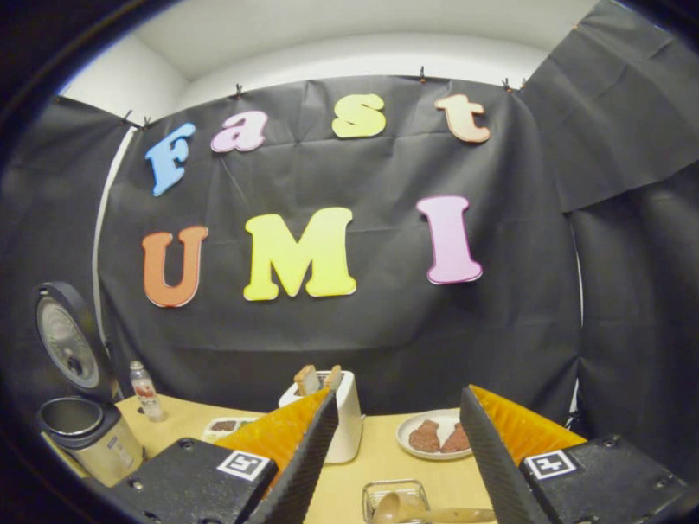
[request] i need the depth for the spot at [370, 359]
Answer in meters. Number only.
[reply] 0.774
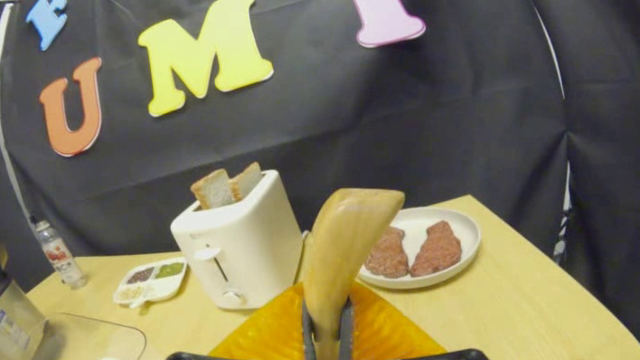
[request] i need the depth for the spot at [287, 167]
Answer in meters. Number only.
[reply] 0.689
